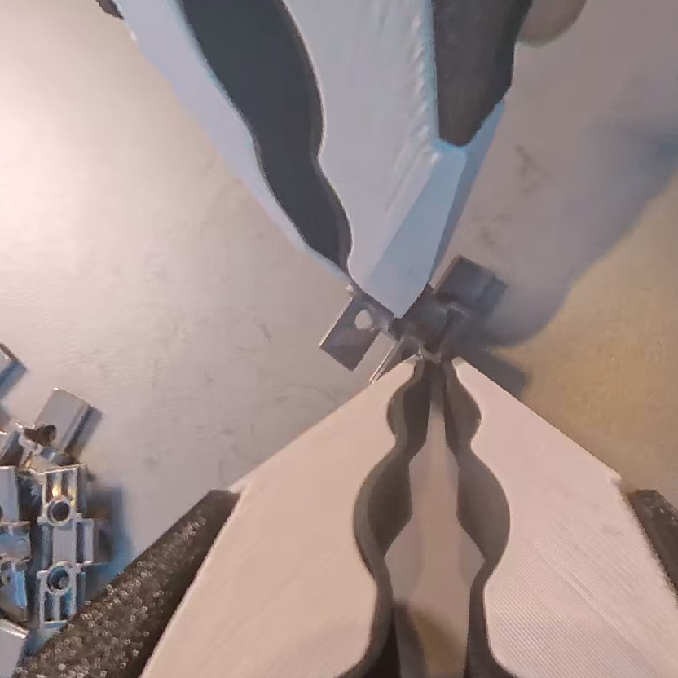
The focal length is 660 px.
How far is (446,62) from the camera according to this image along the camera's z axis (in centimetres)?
7.8

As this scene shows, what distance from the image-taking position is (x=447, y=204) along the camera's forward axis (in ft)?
0.336

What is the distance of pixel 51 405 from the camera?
182 millimetres

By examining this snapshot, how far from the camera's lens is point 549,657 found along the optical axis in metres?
0.065
